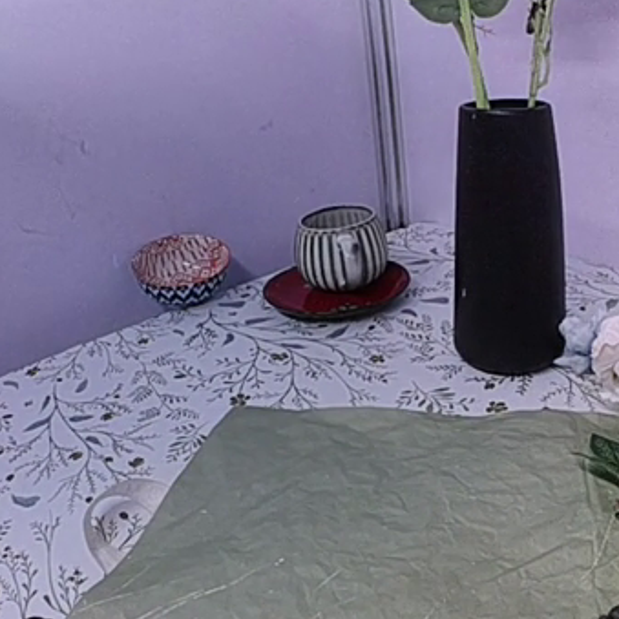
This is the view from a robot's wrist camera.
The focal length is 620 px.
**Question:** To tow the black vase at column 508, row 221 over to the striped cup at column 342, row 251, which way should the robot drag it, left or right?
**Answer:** Left.

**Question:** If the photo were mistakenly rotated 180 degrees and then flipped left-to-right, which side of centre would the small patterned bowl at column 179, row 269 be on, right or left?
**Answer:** Left.

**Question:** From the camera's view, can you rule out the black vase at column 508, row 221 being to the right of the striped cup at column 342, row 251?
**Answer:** No.

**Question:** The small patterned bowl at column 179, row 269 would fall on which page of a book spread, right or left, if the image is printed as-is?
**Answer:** Left.

